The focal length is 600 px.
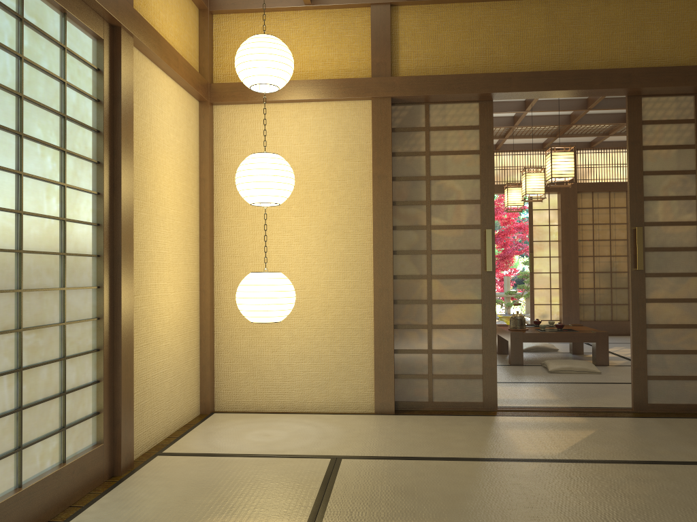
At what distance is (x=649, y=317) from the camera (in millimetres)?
4245

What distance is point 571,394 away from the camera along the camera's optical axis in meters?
4.80

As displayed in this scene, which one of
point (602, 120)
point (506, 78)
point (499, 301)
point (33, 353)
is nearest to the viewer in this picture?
point (33, 353)

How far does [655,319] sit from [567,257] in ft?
17.1

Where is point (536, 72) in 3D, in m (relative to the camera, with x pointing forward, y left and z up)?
(4.15, -1.29, 1.30)

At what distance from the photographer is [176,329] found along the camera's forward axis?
385 centimetres

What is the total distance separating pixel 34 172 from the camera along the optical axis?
2.40 meters

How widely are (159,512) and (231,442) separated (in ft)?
3.40

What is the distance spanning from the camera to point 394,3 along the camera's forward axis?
4270 millimetres

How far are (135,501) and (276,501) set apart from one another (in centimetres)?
61

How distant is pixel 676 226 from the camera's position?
4243 millimetres

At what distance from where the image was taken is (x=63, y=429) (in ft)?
8.43

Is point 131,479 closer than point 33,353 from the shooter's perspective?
No

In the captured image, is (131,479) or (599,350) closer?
(131,479)

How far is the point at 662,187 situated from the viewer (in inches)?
168

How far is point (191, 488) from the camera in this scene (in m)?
2.75

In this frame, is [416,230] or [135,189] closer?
[135,189]

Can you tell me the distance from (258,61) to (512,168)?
672 centimetres

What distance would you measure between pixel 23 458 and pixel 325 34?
3330mm

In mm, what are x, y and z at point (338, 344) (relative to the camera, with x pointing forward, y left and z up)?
(4299, 70, -594)

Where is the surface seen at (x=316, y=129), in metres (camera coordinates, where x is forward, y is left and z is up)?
(4.35, 0.23, 0.95)

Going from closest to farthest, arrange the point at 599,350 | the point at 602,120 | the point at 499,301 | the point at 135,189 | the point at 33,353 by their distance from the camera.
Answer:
the point at 33,353 < the point at 135,189 < the point at 599,350 < the point at 602,120 < the point at 499,301

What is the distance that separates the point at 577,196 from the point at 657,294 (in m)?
5.48
